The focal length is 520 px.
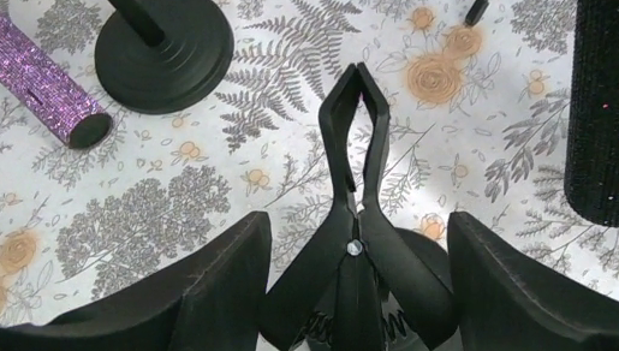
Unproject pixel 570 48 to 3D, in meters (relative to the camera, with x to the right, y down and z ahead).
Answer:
(0.203, -0.098, 0.376)

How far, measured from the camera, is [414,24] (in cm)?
40.6

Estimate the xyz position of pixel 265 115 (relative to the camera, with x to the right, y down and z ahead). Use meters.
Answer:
(-0.033, -0.046, 0.404)

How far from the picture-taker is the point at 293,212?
14.78 inches

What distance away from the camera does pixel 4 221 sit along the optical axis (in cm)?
41.5

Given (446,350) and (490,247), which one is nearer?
(490,247)

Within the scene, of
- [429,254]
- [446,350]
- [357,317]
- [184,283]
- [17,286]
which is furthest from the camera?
[17,286]

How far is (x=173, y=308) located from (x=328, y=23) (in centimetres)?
37.1

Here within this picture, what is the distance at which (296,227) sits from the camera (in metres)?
0.37

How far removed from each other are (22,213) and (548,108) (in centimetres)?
40.1

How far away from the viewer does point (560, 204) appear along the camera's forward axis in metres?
0.34

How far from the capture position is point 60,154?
1.394ft

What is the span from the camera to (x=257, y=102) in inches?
16.10

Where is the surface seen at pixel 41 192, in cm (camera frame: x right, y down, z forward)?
(-20.1, 1.3, 41.7)

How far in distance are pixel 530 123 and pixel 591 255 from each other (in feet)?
0.34

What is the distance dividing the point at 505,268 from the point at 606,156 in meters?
0.11

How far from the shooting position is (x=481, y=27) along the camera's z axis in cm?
39.5

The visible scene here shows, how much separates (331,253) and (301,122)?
0.27 meters

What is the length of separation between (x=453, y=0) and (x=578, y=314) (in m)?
0.38

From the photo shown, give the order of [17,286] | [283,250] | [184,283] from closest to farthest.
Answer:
1. [184,283]
2. [283,250]
3. [17,286]

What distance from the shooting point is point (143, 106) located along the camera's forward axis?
1.355 ft

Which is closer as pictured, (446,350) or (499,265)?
(499,265)

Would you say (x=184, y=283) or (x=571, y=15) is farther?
(x=571, y=15)
